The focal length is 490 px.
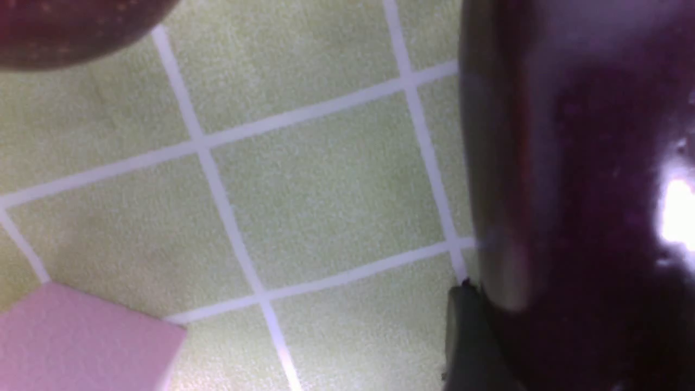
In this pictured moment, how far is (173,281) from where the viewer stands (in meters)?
0.12

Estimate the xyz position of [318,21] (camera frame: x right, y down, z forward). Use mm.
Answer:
(-8, -38, 103)

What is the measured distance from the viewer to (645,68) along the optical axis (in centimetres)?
6.5

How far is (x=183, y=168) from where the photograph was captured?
0.368 ft

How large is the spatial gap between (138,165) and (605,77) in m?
0.10

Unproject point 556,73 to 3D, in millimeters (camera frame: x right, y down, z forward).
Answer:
(28, -18, 69)

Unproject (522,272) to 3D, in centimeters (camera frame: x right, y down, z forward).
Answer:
(2.7, 1.1, 8.2)

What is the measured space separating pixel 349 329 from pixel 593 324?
6.2cm

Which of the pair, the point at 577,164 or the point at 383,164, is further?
the point at 383,164

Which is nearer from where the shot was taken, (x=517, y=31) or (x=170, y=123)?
(x=517, y=31)

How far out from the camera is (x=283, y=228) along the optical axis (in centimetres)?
11.6

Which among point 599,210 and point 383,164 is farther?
point 383,164

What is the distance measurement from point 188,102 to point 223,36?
16 mm

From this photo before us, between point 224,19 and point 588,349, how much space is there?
0.09 metres

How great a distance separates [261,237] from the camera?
0.383 feet

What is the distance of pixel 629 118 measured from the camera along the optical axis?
0.07 metres

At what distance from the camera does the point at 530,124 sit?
0.07 metres

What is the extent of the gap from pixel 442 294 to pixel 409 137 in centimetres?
4.0

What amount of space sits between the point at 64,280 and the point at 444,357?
0.312 feet

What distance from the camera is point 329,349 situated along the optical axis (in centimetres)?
12.5

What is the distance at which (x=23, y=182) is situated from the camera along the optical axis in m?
0.11
